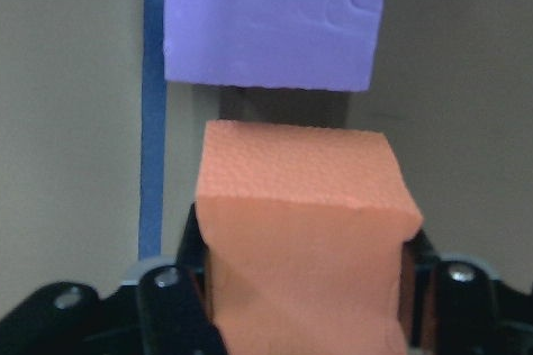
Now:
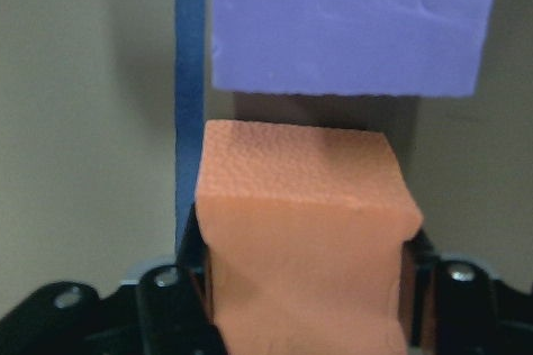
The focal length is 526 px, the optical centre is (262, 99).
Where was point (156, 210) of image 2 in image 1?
[124, 189]
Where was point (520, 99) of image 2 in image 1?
[432, 100]
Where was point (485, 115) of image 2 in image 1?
[404, 113]
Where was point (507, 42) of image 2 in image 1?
[421, 52]
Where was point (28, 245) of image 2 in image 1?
[11, 218]
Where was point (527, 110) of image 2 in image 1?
[439, 110]
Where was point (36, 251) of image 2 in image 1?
[18, 223]
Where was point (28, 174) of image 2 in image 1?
[13, 155]
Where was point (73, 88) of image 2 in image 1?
[55, 81]
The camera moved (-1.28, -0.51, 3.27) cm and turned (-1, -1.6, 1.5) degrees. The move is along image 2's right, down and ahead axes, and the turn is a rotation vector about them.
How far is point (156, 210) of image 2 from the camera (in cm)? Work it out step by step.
Match in image 1: (124, 189)
Lens distortion: small
Without the rotation = (124, 189) rotated by (1, 1.6, -1.5) degrees = (142, 182)
Parallax in y = 182 - 210 = -28 px
Pixels from centre = 182 - 99 = 83 px
Depth = (focal length * move down - pixels from centre * move ahead) / parallax = (526 * (-0.51) - 83 * 3.27) / (-28) = (-268.26 - 271.41) / (-28) = -539.67 / (-28) = 19.3 cm
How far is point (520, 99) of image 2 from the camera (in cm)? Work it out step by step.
Match in image 1: (432, 100)
Lens distortion: small
Without the rotation = (432, 100) rotated by (1, 1.6, -1.5) degrees = (448, 86)
Parallax in x = 448 - 520 = -72 px
Pixels from centre = 448 - 262 = 186 px
Depth = (focal length * move right - pixels from centre * move ahead) / parallax = (526 * (-1.28) - 186 * 3.27) / (-72) = (-673.28 - 608.22) / (-72) = -1281.5 / (-72) = 17.8 cm
